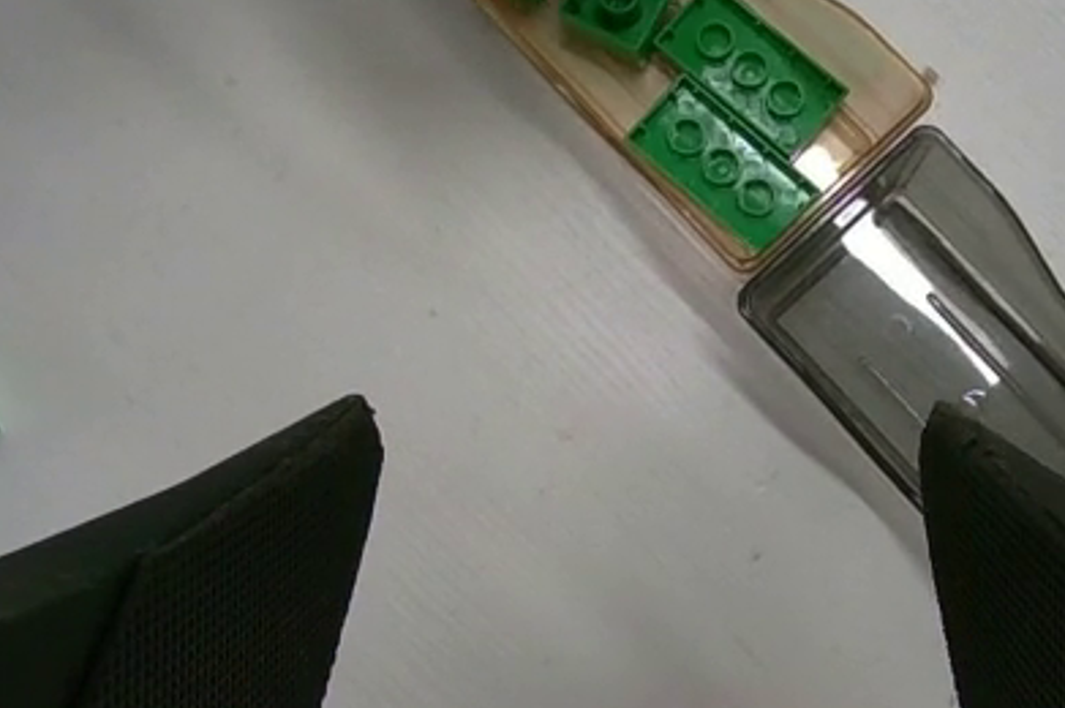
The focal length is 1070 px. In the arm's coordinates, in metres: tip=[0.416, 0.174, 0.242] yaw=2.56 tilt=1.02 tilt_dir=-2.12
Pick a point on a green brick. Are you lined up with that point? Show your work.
Green brick: at (698, 142)
Spot straight below the gripper: (700, 440)
Gap right in the picture ≈ -0.001 m
Gap up in the picture ≈ 0.103 m
Picture right, in the arm's axes = (cos(yaw), sin(yaw)) = (cos(2.56), sin(2.56)) = (-0.836, 0.549)
Picture up, in the arm's axes = (-sin(yaw), cos(yaw)) = (-0.549, -0.836)
Move = gap right × picture right + gap up × picture up = -0.001 × (-0.836, 0.549) + 0.103 × (-0.549, -0.836) = (-0.056, -0.087) m
New position = tip + move = (0.416, 0.174) + (-0.056, -0.087) = (0.360, 0.087) m
Length of the move = √((-0.056)² + (-0.087)²) = 0.103 m
Lined up (within 0.02 m)? 0.103 ≥ 0.02, so no
